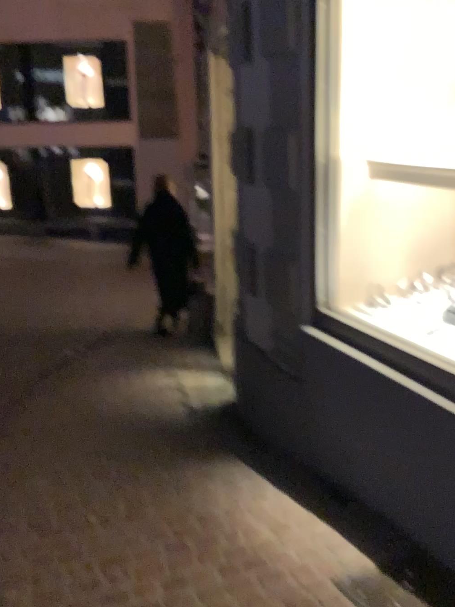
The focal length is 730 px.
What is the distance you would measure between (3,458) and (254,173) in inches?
69.7

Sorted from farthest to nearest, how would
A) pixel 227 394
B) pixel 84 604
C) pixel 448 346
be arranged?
pixel 227 394 → pixel 448 346 → pixel 84 604

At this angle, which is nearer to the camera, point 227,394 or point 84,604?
point 84,604

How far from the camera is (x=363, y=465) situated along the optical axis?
2.71 m

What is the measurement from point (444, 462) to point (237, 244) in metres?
1.68

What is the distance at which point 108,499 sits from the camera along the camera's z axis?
116 inches

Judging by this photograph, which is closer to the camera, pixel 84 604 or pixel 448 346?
pixel 84 604

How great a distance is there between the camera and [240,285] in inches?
142

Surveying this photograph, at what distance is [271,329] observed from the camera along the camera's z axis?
3.37 m

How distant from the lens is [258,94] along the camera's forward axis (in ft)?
10.4

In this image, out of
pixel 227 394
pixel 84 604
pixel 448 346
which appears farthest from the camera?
pixel 227 394

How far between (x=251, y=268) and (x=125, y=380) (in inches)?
62.4

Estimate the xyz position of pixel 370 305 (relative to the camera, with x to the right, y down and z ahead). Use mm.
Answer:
(604, 10, 3072)

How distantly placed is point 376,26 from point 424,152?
1.82 feet

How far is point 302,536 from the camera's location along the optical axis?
2527 mm

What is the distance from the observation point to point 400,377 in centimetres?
246

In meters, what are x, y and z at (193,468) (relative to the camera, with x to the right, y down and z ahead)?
(-0.15, 0.73, 3.20)

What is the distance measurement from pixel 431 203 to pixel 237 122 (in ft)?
3.11

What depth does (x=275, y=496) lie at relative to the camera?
288 centimetres

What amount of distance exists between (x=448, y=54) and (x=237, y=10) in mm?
954

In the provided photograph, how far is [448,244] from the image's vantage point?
3329mm

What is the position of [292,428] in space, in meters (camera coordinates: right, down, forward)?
(0.29, 0.55, 3.22)
